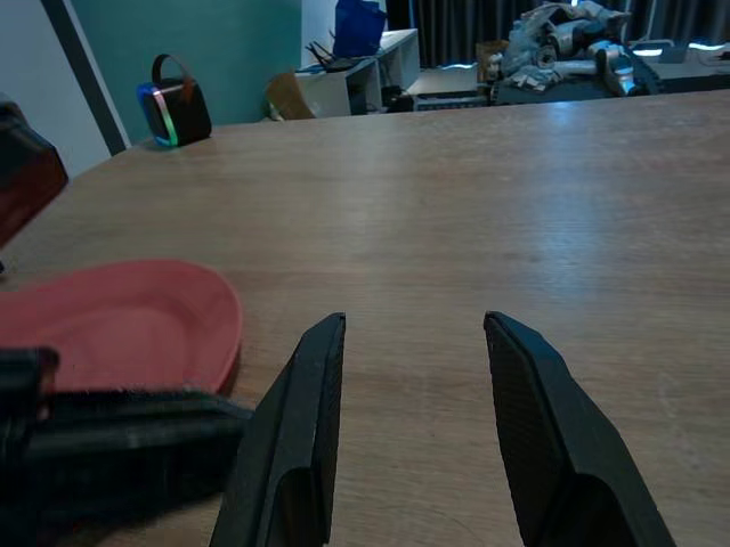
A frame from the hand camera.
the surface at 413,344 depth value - 24cm
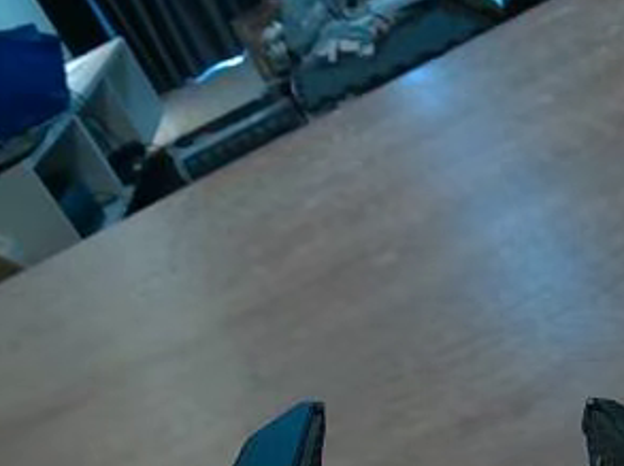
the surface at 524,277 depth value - 30cm
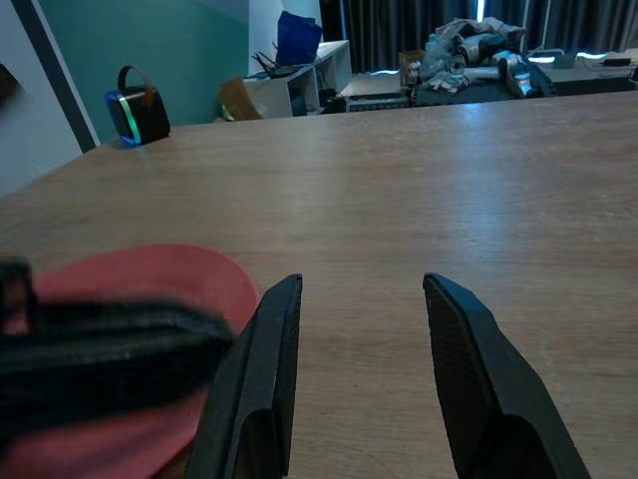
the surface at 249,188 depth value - 44cm
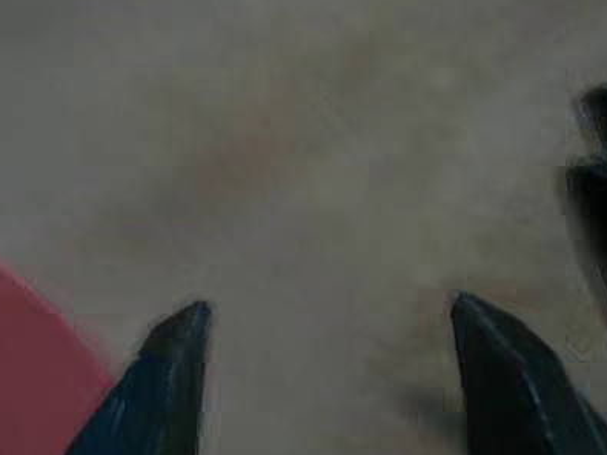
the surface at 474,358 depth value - 9cm
